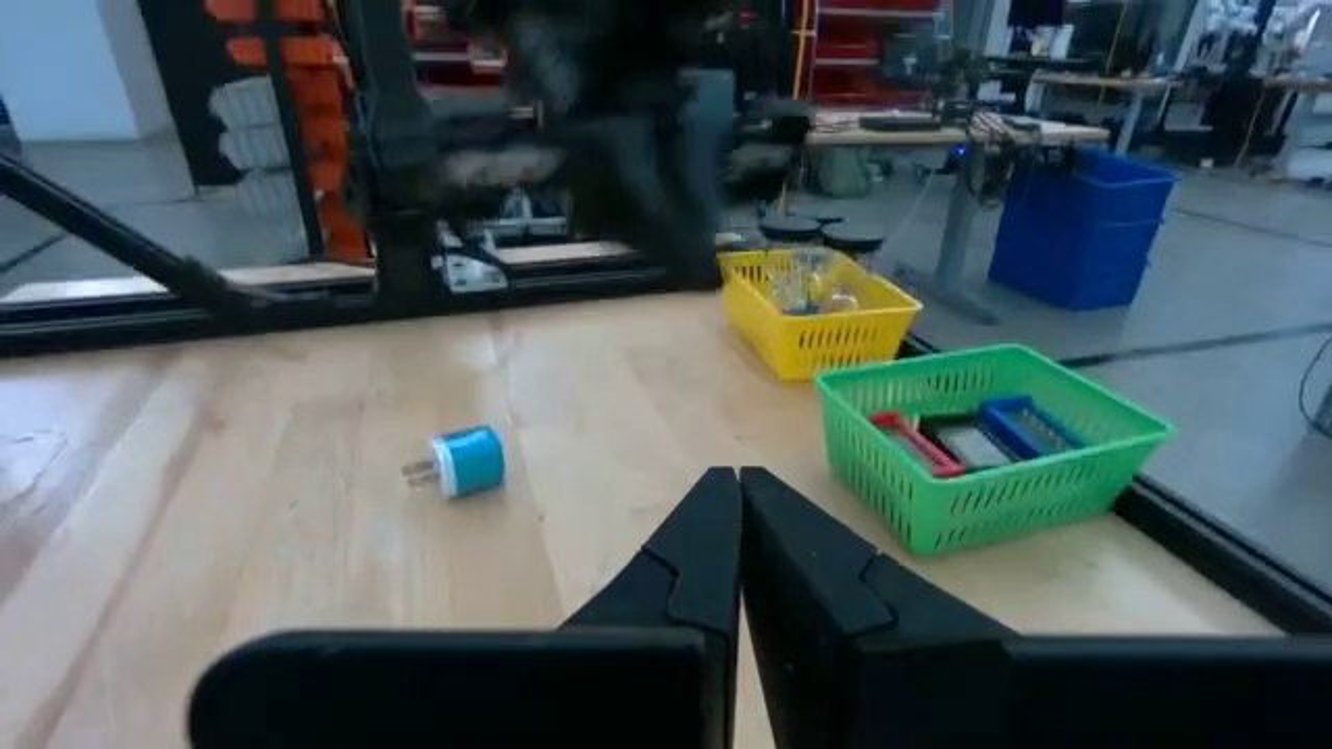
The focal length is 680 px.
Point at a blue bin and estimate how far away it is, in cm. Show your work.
Pixel: (1079, 221)
Edge pixels: (1050, 303), (1104, 152)
Apparent size = sqrt((1104 - 1050)^2 + (303 - 152)^2) = 160 px
Physical size ≈ 61.2 cm
Depth = focal length * physical size / apparent size = 680 * 61.2 / 160 = 260.1 cm
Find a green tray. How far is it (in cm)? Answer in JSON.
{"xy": [979, 508], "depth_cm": 31.7}
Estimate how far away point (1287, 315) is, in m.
2.751
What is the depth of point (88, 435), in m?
0.416
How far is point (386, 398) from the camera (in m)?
0.465
